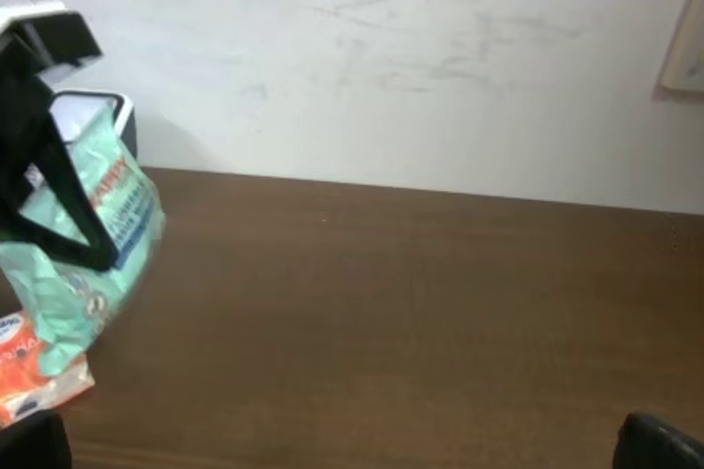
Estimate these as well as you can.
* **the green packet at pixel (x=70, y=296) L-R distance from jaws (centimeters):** 12.7 to the left
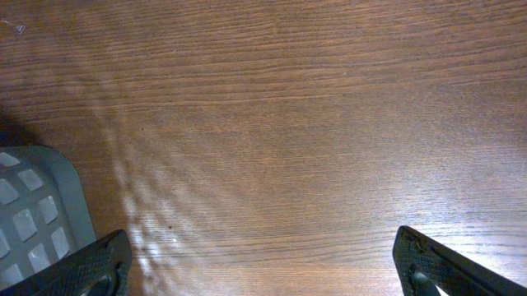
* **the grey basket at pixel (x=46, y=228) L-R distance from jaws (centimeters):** 18.2 to the left
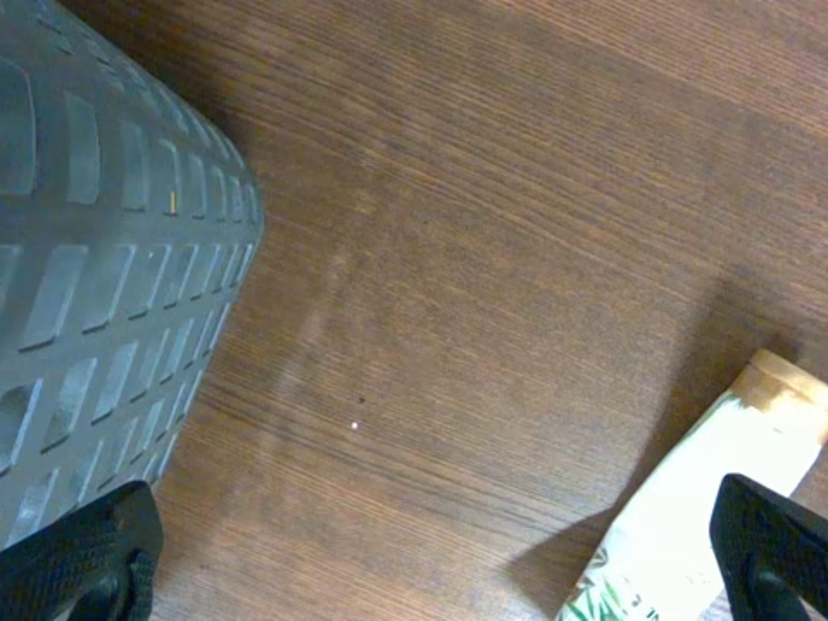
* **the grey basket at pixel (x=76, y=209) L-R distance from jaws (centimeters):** 8.1 to the left
